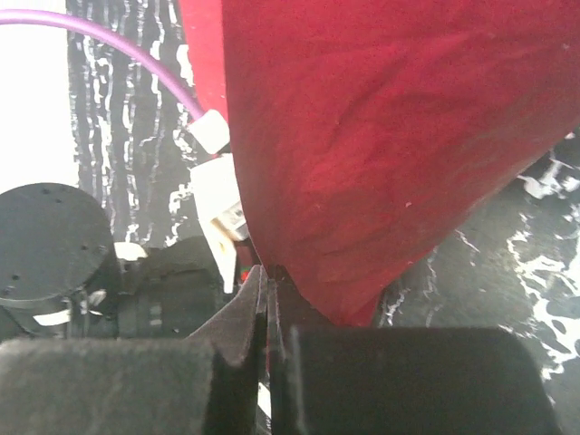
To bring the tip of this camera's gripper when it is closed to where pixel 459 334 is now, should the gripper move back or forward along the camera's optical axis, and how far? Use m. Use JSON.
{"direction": "back", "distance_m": 0.114}

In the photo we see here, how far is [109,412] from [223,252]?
17.0cm

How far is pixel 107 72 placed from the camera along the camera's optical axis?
46.8cm

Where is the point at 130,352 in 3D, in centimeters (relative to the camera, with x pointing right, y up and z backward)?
(-1.3, -1.1, -3.2)

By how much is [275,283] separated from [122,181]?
0.436 meters

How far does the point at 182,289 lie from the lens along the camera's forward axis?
22.4cm

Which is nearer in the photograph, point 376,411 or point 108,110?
point 376,411

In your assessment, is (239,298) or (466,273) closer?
(239,298)

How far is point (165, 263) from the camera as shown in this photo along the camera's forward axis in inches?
9.22

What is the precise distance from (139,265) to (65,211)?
7.4 centimetres

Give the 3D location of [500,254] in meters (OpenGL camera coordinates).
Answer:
(0.127, -0.022, -0.240)

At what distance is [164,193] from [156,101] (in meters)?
0.100

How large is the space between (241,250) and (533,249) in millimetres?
167

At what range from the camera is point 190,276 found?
0.230 metres

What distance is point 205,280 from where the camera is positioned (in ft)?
0.752

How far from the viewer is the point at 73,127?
0.547 metres

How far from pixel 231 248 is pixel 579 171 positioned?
18.6 centimetres

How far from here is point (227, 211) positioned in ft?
0.630

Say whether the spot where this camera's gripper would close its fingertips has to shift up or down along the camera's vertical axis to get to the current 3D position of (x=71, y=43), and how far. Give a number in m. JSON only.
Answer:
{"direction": "up", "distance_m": 0.250}

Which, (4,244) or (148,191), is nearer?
(4,244)

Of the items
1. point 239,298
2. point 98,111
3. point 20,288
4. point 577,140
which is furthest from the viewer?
point 98,111

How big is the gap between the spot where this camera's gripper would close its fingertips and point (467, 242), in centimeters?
16.2

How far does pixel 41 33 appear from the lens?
575 mm

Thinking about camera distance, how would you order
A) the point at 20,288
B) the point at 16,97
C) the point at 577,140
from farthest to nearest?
the point at 16,97
the point at 577,140
the point at 20,288

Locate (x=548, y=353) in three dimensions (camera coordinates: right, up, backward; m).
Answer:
(0.153, -0.081, -0.235)

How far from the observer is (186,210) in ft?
1.387

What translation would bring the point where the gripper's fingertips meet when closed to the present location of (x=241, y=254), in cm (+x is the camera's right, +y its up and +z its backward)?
(-1.2, 0.0, -5.8)
